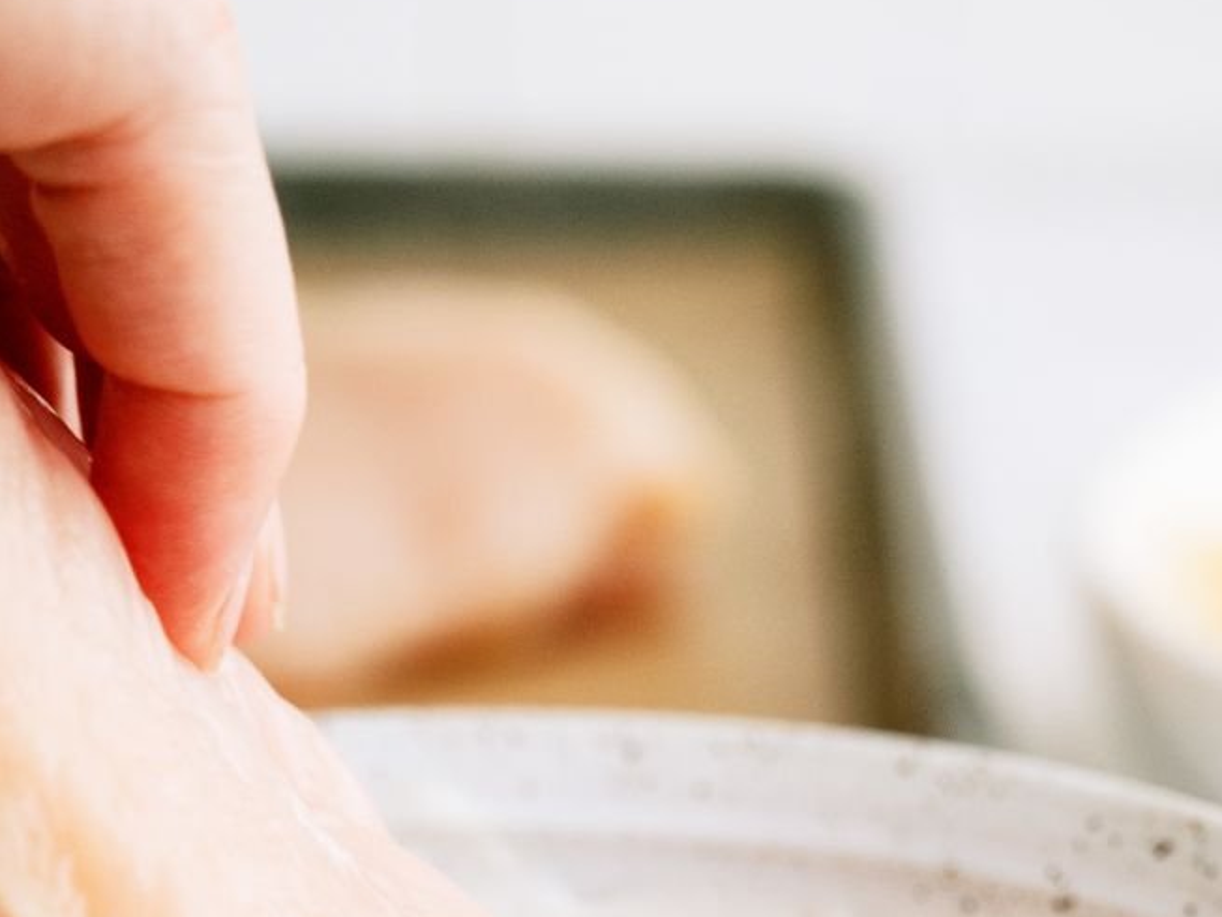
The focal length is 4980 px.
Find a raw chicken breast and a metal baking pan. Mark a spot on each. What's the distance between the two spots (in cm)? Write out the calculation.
Raw chicken breast: at (471, 475), depth ≈ 90.0 cm
Metal baking pan: at (765, 389), depth ≈ 103.8 cm
Difference in the image plane ≈ 6.3 cm
Depth difference = 103.8 − 90.0 = 13.8 cm
Total distance = √(difference in the image plane² + depth difference²) = √(6.3² + 13.8²) = 15.2 cm
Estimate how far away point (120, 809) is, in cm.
52.9
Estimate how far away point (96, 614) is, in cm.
53.4
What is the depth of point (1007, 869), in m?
0.60
